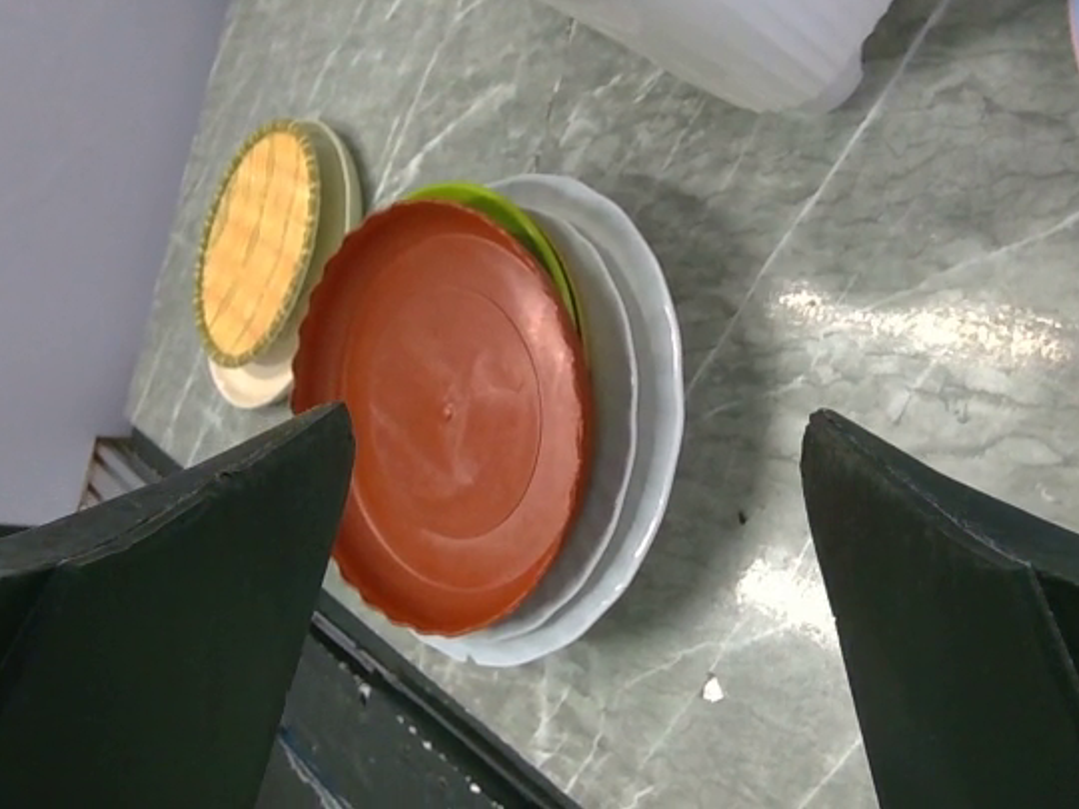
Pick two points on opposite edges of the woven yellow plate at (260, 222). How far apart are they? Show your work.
True size ≈ 17.6 cm
Edge pixels: (227, 366), (288, 122)
Size in the image = √((288 - 227)² + (366 - 122)²) = 252 px
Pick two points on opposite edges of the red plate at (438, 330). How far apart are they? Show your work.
True size ≈ 17.1 cm
Edge pixels: (389, 209), (504, 614)
Size in the image = √((504 - 389)² + (614 - 209)²) = 421 px
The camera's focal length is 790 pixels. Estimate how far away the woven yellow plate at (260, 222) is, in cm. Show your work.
Distance = focal length × true size / size in the image = 790 × 17.6 / 252 = 55.2 cm
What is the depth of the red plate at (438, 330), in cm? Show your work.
Distance = focal length × true size / size in the image = 790 × 17.1 / 421 = 32.1 cm
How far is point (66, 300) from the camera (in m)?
0.72
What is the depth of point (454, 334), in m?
0.33
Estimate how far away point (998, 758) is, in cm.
7.5
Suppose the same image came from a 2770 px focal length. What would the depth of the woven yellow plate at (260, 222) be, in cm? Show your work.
Distance = focal length × true size / size in the image = 2770 × 17.6 / 252 = 193.5 cm
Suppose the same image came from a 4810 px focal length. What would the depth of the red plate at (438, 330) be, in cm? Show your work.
Distance = focal length × true size / size in the image = 4810 × 17.1 / 421 = 195.4 cm
